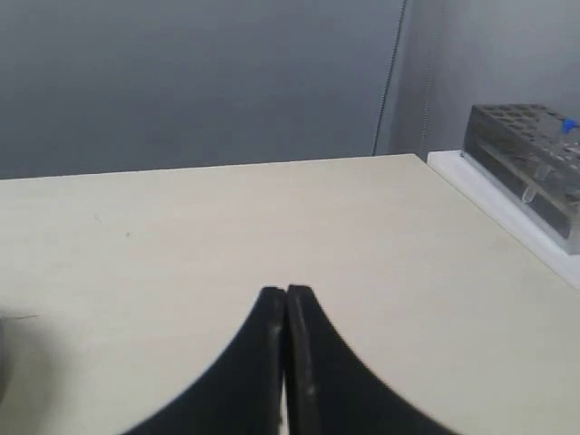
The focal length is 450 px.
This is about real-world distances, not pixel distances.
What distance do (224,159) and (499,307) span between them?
612 millimetres

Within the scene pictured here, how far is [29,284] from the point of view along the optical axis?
437 mm

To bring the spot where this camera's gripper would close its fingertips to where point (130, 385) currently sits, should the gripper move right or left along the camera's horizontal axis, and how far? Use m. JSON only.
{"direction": "left", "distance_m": 0.119}

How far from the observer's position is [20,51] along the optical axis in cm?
72.1

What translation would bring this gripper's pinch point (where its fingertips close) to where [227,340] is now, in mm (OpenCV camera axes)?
(-52, 89, 261)

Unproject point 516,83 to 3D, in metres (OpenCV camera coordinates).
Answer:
(0.377, -0.190, 0.746)

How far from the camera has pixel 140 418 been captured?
31.7 cm

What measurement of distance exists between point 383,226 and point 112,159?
0.540 meters

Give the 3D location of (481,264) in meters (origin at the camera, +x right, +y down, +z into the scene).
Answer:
(0.208, 0.071, 0.485)

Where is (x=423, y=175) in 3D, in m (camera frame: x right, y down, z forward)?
(0.206, -0.035, 0.681)

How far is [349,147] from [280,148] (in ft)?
0.525

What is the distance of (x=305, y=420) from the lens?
0.206 ft

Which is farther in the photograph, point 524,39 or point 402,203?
point 524,39

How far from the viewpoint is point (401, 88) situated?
0.962 m

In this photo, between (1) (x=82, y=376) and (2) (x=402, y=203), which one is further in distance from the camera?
(2) (x=402, y=203)

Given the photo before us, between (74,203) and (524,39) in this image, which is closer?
(74,203)

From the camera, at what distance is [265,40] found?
32.60 inches

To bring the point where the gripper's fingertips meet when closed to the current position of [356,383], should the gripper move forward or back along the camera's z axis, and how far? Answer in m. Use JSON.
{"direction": "back", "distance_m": 0.048}

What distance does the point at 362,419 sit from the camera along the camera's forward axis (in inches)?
2.45

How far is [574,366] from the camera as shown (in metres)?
0.365

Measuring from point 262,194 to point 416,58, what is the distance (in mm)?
531

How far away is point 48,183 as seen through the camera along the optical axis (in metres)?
0.625

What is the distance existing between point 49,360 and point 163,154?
549 millimetres

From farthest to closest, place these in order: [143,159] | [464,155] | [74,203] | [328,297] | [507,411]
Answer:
[143,159]
[464,155]
[74,203]
[328,297]
[507,411]

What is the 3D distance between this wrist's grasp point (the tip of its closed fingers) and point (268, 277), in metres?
0.338

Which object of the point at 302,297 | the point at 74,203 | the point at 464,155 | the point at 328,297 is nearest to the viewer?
the point at 302,297

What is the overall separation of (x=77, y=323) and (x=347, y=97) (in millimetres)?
697
